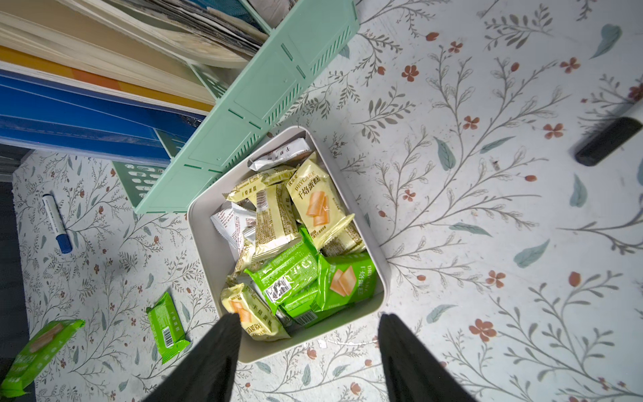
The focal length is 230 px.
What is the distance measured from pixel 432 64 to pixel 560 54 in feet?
0.340

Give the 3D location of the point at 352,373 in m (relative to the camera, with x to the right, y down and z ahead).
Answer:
(0.046, 0.186, 0.255)

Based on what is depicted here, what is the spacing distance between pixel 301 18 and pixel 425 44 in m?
0.138

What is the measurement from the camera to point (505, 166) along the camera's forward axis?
8.42 inches

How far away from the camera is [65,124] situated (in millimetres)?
191

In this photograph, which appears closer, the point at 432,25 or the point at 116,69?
the point at 116,69

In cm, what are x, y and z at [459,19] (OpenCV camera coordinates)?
(15.6, -17.4, 23.6)

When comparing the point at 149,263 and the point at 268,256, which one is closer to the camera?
the point at 268,256

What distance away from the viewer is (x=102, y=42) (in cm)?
18.7

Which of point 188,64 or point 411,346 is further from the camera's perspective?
point 188,64

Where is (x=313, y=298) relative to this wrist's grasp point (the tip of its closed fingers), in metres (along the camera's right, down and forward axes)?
(0.001, 0.051, 0.146)

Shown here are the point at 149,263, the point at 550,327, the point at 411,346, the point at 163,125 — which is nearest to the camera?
the point at 411,346

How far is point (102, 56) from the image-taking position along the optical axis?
19.1cm

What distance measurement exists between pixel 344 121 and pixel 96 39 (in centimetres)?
23.7

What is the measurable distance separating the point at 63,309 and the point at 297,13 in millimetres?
691

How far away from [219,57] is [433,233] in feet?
0.947

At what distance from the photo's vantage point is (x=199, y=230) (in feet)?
0.944

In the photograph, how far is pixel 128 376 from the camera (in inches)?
15.18

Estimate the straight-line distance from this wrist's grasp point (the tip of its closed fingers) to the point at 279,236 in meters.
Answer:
0.133

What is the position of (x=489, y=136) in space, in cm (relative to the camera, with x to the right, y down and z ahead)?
(17.5, -5.5, 22.0)

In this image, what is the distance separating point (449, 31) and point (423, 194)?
164 millimetres

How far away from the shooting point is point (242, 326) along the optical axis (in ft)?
0.875

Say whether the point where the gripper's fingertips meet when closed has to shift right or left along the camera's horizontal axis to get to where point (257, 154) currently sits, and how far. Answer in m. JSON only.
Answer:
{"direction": "left", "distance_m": 0.061}

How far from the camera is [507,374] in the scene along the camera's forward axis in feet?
0.671

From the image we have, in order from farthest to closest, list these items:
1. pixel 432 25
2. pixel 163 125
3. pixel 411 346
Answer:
pixel 163 125, pixel 432 25, pixel 411 346

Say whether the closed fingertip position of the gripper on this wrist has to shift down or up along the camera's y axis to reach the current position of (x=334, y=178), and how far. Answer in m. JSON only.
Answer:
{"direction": "up", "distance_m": 0.068}

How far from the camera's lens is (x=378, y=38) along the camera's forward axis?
10.49 inches
